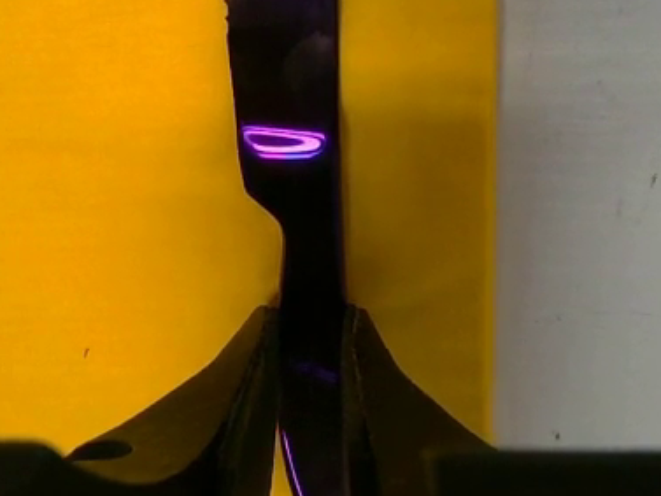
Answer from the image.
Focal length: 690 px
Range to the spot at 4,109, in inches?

5.3 in

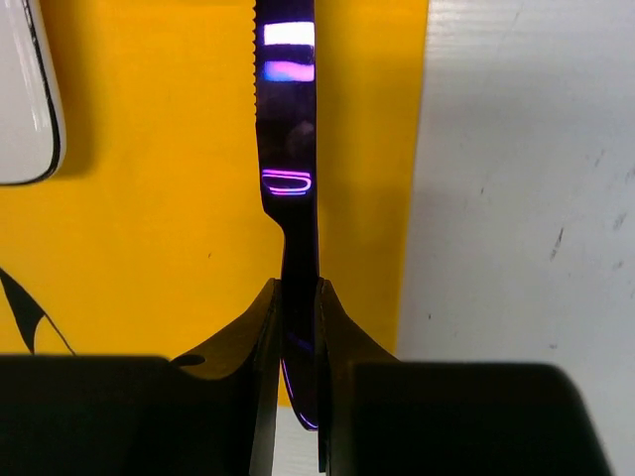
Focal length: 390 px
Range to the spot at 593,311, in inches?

7.0 in

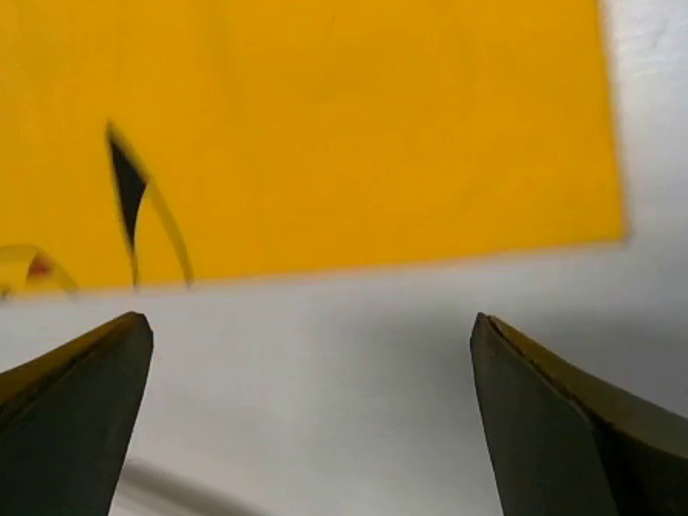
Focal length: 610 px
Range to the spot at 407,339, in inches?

9.5 in

